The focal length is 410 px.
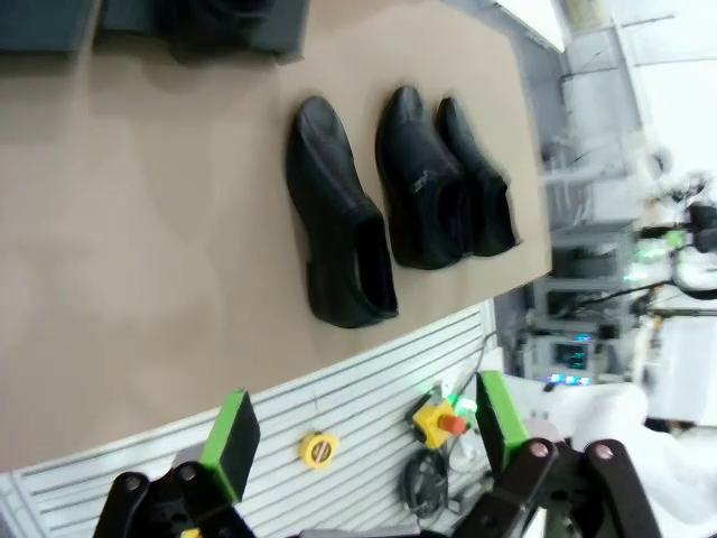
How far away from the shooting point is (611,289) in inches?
88.60

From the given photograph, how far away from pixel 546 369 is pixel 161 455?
2.789 m

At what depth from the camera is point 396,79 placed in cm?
56.6

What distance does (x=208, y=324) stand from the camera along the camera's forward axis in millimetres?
392

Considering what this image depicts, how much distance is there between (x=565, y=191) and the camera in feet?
10.420

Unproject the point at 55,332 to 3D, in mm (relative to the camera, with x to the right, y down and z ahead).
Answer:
(-273, 51, 290)

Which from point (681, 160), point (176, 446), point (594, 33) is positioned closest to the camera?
point (176, 446)

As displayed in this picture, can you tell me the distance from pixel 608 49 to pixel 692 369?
3122mm

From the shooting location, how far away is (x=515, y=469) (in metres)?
0.087

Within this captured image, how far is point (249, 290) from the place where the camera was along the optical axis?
42.3 centimetres

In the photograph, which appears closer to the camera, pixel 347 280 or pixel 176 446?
pixel 347 280

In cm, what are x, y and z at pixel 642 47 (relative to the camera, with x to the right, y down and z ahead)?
(280.8, -227.2, 288.8)

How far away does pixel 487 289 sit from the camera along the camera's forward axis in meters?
0.718

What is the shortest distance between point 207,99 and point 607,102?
164.63 inches

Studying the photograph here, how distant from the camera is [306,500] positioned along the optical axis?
24.71 inches

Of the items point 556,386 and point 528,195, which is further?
point 528,195

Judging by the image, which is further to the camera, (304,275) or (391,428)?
(391,428)

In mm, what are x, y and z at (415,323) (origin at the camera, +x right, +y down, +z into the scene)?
(80, 69, 590)

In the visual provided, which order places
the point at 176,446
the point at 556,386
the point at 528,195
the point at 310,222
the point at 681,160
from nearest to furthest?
the point at 310,222 → the point at 176,446 → the point at 556,386 → the point at 528,195 → the point at 681,160

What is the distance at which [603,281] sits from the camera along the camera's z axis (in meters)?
2.307

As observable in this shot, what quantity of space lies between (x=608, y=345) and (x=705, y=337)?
1146 millimetres

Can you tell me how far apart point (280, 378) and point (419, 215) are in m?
0.260

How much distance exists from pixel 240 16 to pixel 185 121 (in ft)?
0.521
